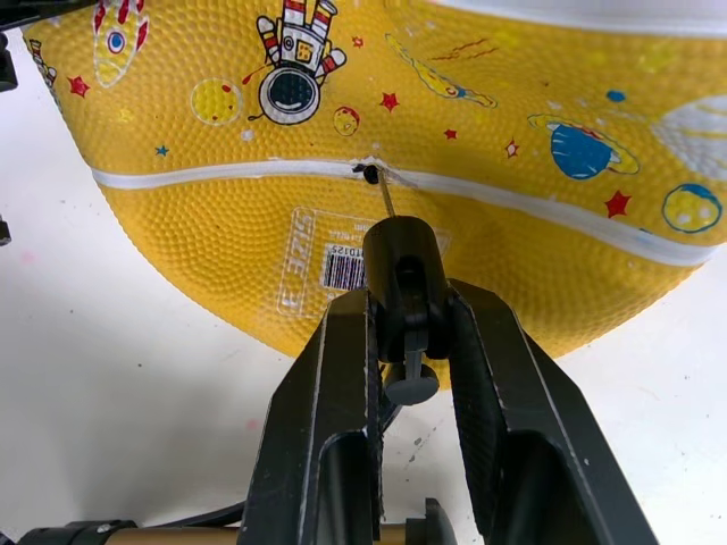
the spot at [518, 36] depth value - 74 mm
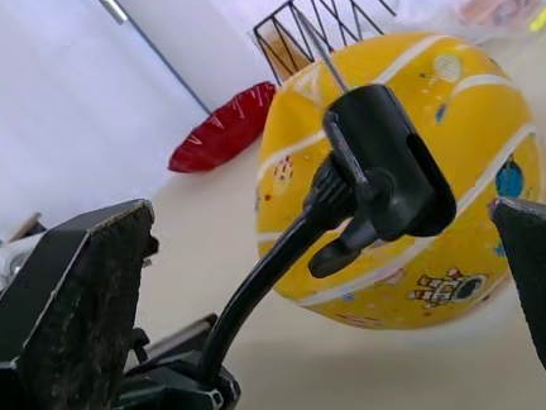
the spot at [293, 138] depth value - 311 mm
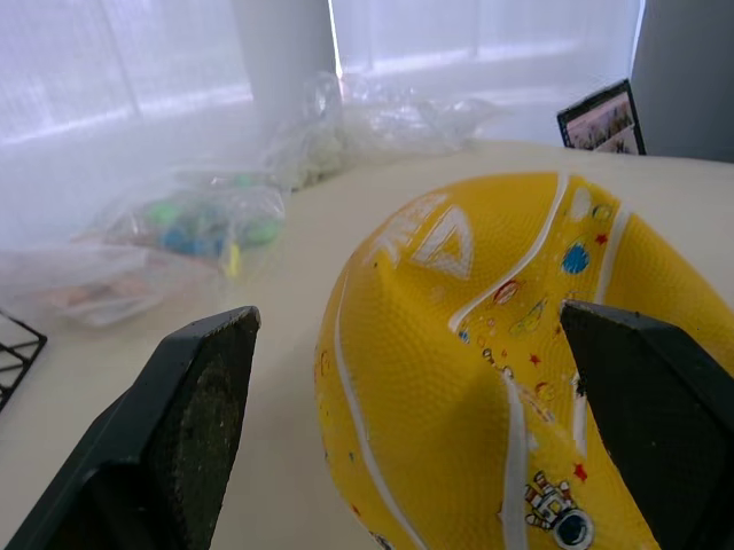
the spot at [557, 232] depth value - 179 mm
